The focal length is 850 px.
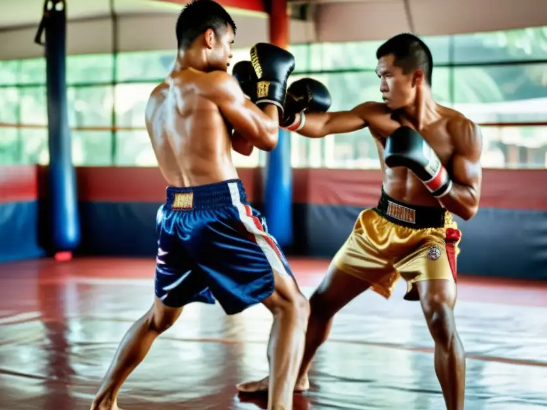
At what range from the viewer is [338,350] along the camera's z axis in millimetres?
4231

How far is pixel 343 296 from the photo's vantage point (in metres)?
3.25

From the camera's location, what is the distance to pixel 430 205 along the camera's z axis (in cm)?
304

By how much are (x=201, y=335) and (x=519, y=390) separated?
1.81 meters

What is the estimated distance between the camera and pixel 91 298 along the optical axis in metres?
5.93

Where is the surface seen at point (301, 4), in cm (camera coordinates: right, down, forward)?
(31, -225, 955)

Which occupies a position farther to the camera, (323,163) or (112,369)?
(323,163)

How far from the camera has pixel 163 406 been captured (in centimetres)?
323

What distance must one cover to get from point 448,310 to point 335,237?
221 inches

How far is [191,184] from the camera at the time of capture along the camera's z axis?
2.83 metres

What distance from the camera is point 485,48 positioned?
403 inches

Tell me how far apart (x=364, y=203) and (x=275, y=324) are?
5434 mm

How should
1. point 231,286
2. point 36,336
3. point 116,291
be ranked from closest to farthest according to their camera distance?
point 231,286
point 36,336
point 116,291

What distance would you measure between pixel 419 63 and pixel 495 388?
4.57 ft

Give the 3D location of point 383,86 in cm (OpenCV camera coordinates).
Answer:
(40, -43, 306)

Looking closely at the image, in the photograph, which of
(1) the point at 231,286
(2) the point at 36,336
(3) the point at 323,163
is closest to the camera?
(1) the point at 231,286

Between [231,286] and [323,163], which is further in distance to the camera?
[323,163]

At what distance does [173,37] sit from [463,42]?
4.00 meters

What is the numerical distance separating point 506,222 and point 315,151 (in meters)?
3.50

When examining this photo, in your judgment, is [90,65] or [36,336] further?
[90,65]

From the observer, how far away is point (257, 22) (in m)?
10.4

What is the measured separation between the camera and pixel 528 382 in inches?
140

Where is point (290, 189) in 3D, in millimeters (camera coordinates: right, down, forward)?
(166, -149, 8417)
